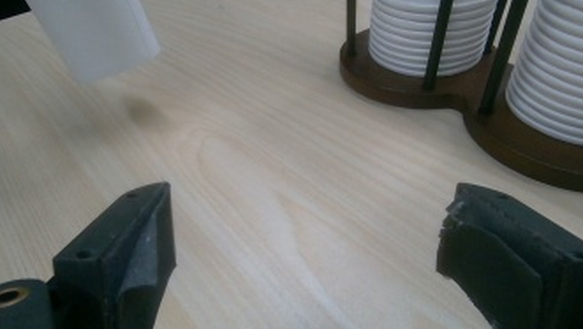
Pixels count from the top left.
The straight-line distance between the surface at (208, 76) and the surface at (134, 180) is 0.114 metres.
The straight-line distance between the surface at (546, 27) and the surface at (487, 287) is 0.156 metres.
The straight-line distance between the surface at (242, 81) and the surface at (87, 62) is 0.107 metres.
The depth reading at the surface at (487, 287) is 0.083 metres.
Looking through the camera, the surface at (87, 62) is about 0.208 metres away.
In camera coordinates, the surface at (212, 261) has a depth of 0.170 metres.
